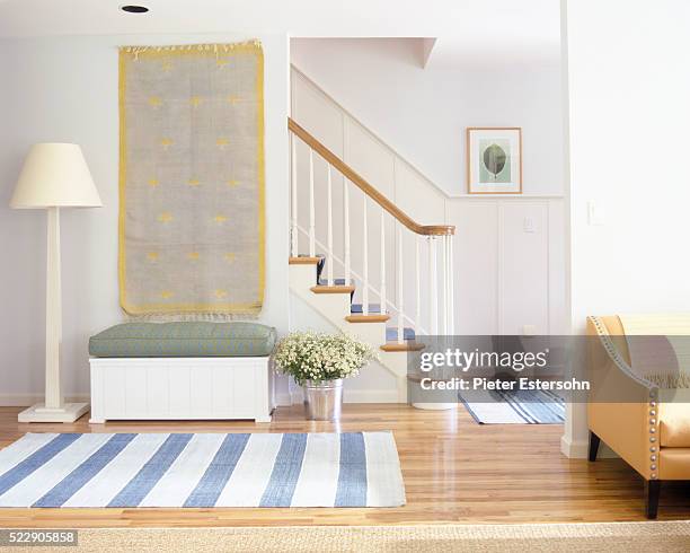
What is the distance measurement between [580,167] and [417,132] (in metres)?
2.57

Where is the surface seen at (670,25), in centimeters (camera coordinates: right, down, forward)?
(159, -123, 379)

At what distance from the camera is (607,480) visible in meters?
3.47

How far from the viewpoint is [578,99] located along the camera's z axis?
12.4ft

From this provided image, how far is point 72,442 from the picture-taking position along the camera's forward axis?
13.5 feet

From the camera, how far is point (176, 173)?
4.98m

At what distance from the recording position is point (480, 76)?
20.4ft

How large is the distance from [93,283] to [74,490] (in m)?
2.00

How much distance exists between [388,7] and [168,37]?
1.49 metres

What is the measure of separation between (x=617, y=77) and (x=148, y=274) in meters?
3.03

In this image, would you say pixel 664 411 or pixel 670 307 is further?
pixel 670 307

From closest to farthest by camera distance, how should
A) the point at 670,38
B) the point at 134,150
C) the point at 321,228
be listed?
1. the point at 670,38
2. the point at 134,150
3. the point at 321,228

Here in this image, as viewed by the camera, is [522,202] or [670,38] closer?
[670,38]

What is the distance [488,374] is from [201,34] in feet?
11.4

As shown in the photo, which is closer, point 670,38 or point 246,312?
point 670,38

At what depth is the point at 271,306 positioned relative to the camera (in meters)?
5.06

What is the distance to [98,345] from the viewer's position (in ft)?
15.0

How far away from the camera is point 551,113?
6.23m

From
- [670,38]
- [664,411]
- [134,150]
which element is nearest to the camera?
[664,411]

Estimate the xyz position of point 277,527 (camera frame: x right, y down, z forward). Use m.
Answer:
(-0.25, 0.94, 2.91)

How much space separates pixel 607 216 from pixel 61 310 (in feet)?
11.0

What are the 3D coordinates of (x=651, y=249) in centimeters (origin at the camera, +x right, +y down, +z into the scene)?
(150, -13, 382)

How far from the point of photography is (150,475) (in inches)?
139
